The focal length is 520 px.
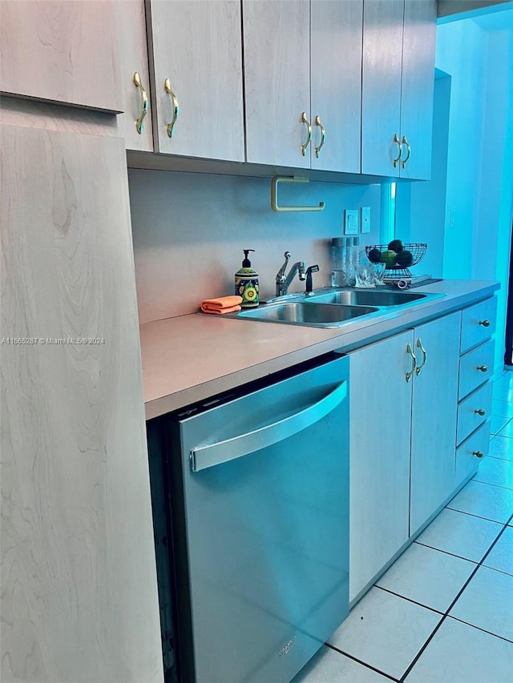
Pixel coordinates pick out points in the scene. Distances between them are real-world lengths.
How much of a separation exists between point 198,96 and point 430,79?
1.57 metres

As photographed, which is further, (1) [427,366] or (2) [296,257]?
(2) [296,257]

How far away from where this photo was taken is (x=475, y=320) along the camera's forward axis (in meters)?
2.21

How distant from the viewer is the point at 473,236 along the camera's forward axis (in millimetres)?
3953

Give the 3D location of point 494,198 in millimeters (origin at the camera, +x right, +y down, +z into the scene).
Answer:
(1778, -1064, 3896)

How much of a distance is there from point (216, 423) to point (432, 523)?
1.50 meters

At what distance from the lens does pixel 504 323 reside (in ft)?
13.9

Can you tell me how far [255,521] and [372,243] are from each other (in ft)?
6.63

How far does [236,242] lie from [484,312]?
3.83 ft

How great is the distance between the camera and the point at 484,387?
2.43 meters

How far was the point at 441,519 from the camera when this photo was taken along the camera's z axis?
2131 millimetres

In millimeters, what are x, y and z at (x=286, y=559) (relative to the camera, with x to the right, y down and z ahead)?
(68, 492, 1180)

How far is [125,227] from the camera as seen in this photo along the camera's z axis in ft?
2.19

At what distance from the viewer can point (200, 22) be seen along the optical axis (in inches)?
48.8

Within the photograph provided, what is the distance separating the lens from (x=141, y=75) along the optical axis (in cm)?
113

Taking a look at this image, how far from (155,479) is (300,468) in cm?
40

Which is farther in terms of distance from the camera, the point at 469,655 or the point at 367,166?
the point at 367,166

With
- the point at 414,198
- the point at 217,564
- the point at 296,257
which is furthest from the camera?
the point at 414,198

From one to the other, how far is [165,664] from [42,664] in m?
0.39

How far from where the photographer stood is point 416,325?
5.82 ft

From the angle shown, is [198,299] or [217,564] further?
[198,299]

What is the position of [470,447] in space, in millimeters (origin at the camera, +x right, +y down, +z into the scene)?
(954, 474, 2324)

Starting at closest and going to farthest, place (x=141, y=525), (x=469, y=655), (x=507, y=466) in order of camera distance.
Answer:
(x=141, y=525) < (x=469, y=655) < (x=507, y=466)
